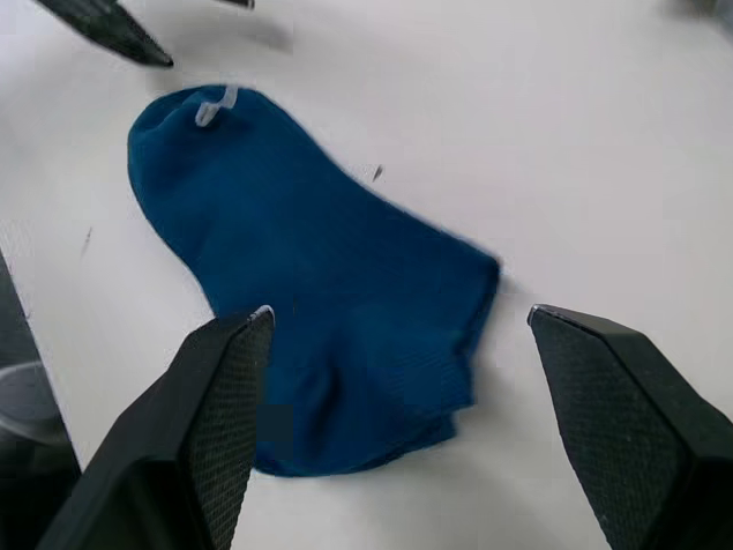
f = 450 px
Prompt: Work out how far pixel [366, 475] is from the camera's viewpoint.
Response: The depth is 134 mm.

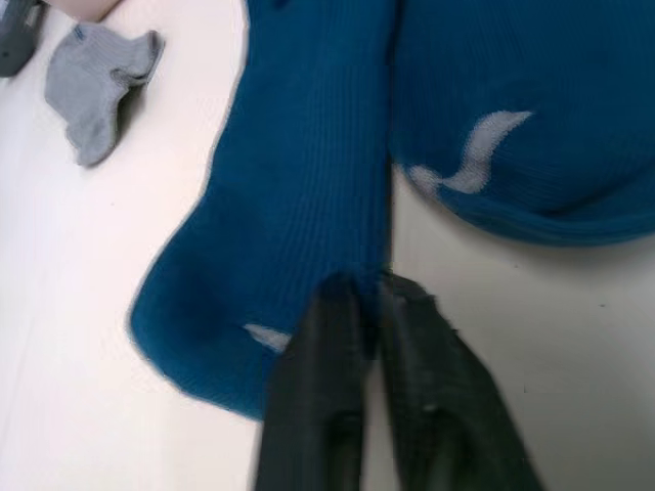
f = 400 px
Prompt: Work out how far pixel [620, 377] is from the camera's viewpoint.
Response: The depth is 72 mm.

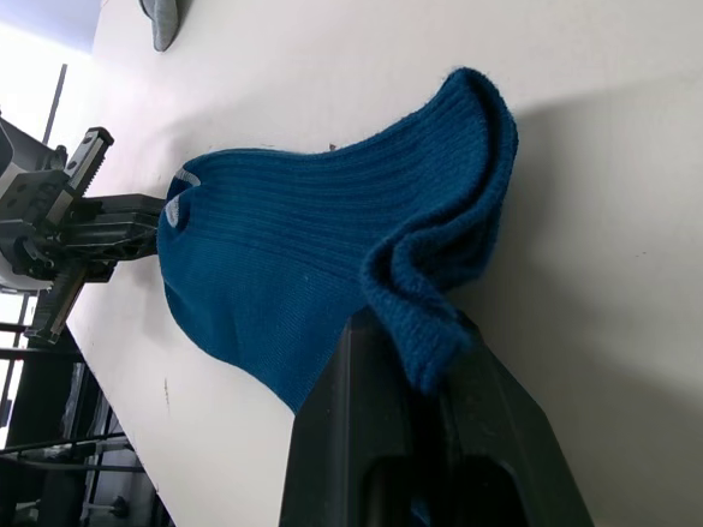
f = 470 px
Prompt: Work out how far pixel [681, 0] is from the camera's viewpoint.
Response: The depth is 81 mm.

